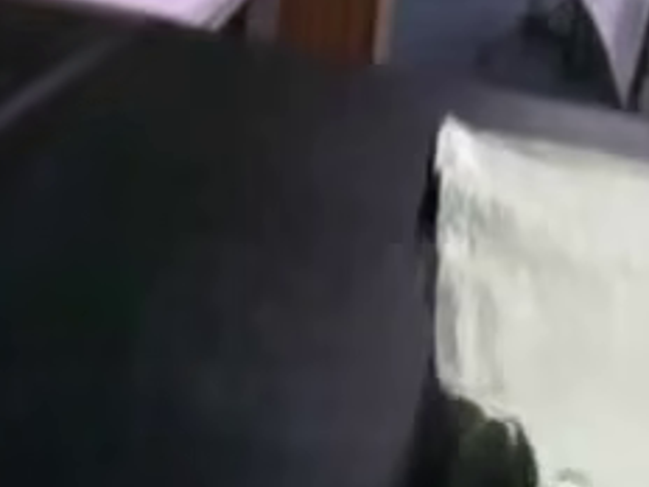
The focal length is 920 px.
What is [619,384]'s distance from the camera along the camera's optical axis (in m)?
0.383

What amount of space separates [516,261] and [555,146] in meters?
0.166

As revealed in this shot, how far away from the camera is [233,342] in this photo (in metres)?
0.387

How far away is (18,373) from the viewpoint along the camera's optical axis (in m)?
0.357

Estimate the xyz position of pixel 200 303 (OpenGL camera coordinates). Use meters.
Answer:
(-0.051, -0.026, -0.409)

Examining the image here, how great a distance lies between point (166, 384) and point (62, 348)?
4.3 centimetres

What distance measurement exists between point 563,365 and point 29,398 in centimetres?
21.1

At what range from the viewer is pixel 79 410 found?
34.2cm

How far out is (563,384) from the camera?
14.90 inches

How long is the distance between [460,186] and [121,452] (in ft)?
0.888

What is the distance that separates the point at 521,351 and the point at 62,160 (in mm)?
260

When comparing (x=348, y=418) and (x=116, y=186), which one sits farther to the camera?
(x=116, y=186)

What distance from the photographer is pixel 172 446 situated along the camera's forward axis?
0.330 metres

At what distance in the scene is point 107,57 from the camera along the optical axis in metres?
0.644

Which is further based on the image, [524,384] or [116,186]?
[116,186]

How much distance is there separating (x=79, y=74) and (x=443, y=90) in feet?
0.784

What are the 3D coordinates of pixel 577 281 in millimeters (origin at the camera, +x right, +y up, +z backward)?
(130, -19, -459)

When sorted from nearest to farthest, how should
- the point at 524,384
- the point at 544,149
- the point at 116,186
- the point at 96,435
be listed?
the point at 96,435, the point at 524,384, the point at 116,186, the point at 544,149

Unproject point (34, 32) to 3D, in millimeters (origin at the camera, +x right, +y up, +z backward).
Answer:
(-185, 137, -666)

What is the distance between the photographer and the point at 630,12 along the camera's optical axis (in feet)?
10.738

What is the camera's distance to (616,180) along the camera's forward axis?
57.3 cm

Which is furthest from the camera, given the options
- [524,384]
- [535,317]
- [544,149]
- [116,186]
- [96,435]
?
[544,149]

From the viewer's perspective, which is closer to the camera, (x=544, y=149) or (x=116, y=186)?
(x=116, y=186)
